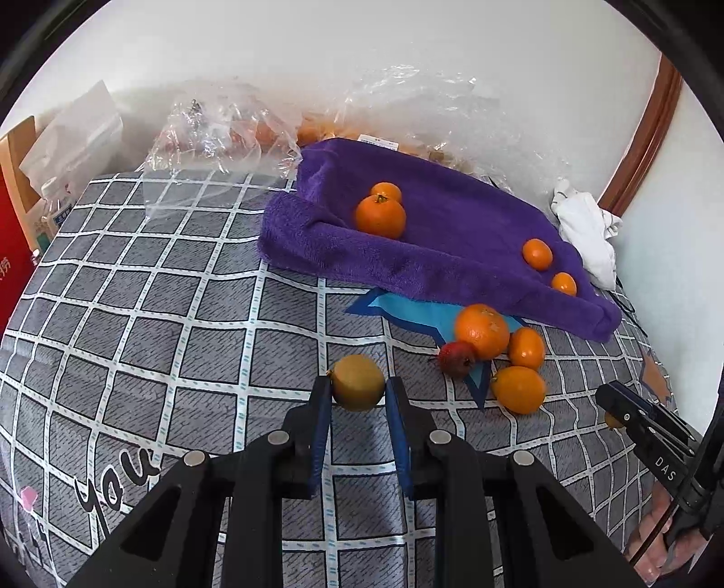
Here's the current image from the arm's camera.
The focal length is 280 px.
### Of the yellow-brown fruit near (358, 382) and the checked bedcover near (181, 317), is the latter farther from the camera? Return a boolean.
true

### Looking at this photo, what's the depth of the surface at (231, 278)?
From where the picture was taken, the surface at (231, 278) is about 6.8 inches away.

### please estimate depth for the surface at (257, 187)
The z-distance from the camera to the surface at (257, 187) is 9.4 inches.

